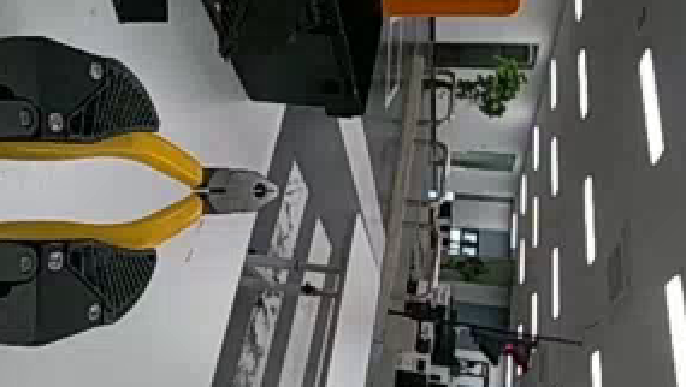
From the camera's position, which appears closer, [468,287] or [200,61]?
[200,61]

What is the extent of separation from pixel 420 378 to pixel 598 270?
12.154 feet

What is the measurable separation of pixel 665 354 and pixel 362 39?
4.76 metres

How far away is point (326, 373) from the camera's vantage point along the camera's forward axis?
1232 millimetres

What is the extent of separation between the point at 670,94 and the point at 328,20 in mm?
5231

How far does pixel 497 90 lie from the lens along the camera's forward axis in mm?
8643

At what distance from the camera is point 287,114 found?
304.3 cm

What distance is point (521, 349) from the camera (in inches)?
257.04

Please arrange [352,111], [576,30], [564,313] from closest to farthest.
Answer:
[352,111] → [564,313] → [576,30]

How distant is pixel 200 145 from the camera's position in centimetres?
55.1

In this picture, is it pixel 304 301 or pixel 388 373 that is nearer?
pixel 304 301

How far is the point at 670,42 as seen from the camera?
4.88m

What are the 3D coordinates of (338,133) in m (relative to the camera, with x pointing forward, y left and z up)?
(4.222, 0.044, 0.487)

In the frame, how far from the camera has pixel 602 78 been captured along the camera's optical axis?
6.97m

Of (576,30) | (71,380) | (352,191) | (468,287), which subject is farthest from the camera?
(468,287)

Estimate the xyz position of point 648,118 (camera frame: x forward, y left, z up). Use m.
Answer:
(5.076, -2.918, 0.717)

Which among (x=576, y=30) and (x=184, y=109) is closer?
(x=184, y=109)

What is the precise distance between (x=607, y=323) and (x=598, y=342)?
426 mm

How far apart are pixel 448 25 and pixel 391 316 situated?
5895 mm

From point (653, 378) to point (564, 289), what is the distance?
3.79 m

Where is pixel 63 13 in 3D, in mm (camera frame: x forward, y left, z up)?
(350, 193, 125)

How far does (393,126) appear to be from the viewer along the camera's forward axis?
724.0cm

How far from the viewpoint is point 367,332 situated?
5.574 feet
